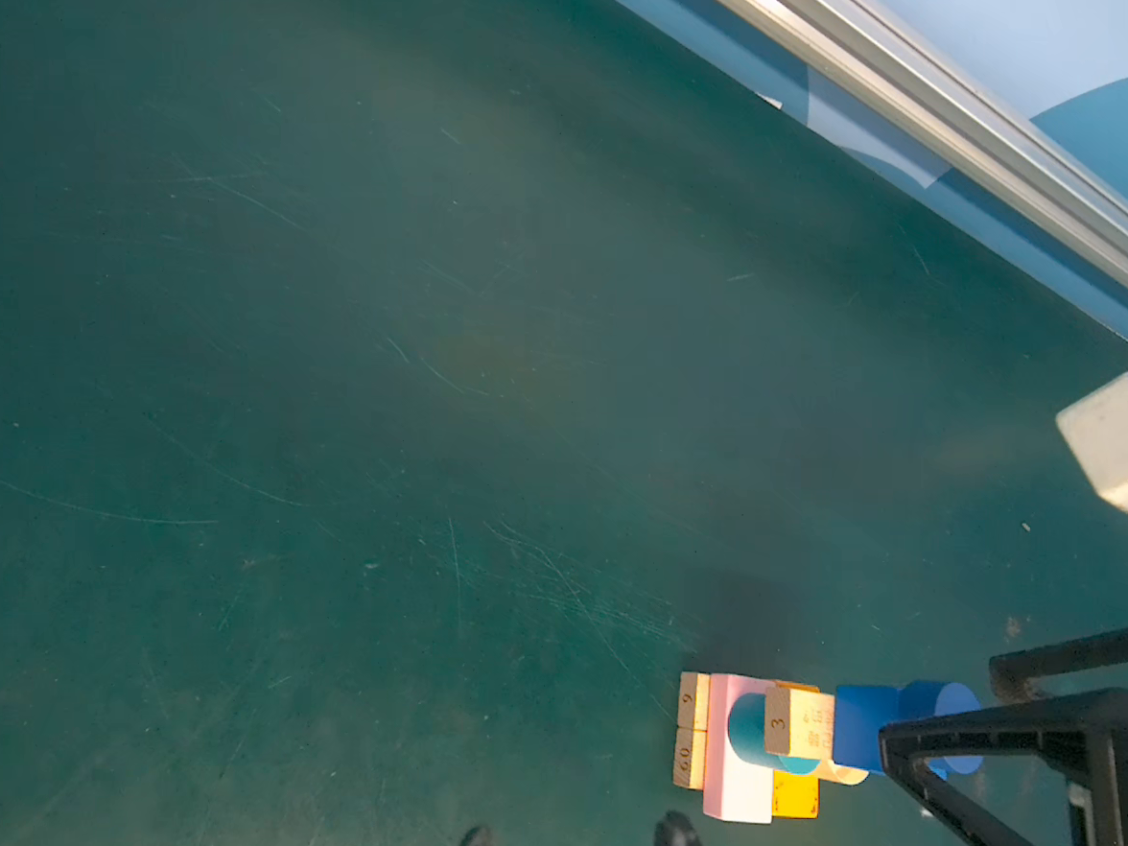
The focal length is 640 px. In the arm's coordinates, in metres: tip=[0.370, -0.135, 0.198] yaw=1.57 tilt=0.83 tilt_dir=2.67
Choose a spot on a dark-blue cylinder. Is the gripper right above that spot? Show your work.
Dark-blue cylinder: pixel (947, 704)
Spot straight below the gripper: (357, 720)
Error right in the image: about 0.188 m
Error up in the image: about 0.006 m
Image right, in the arm's axes = (cos(yaw), sin(yaw)) = (cos(1.57), sin(1.57)) = (0.001, 1.000)
Image up, in the arm's axes = (-sin(yaw), cos(yaw)) = (-1.000, 0.001)
Move = error right * image right + error up * image up = 0.188 * (0.001, 1.000) + 0.006 * (-1.000, 0.001) = (-0.006, 0.188) m
Goal = tip + move = (0.370, -0.135) + (-0.006, 0.188) = (0.364, 0.053) m
Distance to move = sqrt((-0.006)^2 + 0.188^2) = 0.188 m
Lined up (within 0.02 m)? 0.188 >= 0.02, so no
